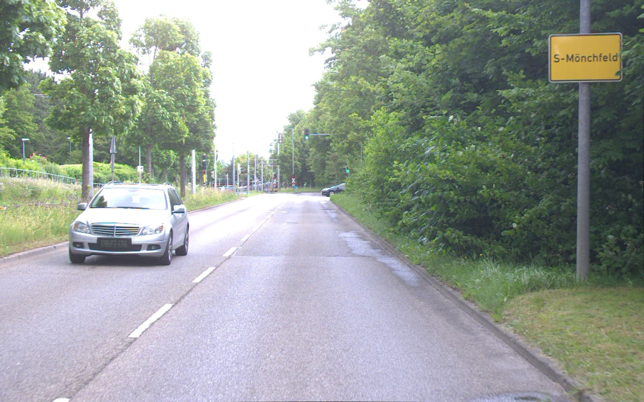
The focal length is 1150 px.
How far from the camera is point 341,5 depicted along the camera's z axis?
191ft

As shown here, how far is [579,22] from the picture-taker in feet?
57.5

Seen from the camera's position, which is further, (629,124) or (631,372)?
(629,124)

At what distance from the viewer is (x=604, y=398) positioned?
771 cm

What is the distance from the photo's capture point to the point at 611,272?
1540 cm

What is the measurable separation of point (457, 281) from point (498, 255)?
86 centimetres

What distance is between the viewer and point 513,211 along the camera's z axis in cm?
1675

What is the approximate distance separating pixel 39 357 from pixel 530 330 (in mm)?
4482

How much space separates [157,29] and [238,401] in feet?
136

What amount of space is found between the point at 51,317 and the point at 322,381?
185 inches

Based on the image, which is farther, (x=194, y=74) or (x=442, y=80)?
(x=194, y=74)

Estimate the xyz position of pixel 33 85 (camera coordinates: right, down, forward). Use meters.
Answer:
(-5.57, -2.14, 22.31)

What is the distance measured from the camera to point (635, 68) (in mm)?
16089

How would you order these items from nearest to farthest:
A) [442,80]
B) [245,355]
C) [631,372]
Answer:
[631,372]
[245,355]
[442,80]

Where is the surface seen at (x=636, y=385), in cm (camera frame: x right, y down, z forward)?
(219, 130, 794)

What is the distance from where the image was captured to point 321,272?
19.4m

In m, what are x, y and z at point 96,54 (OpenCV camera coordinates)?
(-6.55, -4.16, 33.72)

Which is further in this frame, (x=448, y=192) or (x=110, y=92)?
(x=110, y=92)

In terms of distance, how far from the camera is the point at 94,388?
8479mm

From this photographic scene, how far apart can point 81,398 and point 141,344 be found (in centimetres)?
267

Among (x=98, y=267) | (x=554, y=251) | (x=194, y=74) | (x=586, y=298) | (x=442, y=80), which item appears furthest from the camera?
(x=194, y=74)

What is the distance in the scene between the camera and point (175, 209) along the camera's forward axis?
70.8 feet

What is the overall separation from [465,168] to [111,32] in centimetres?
1972
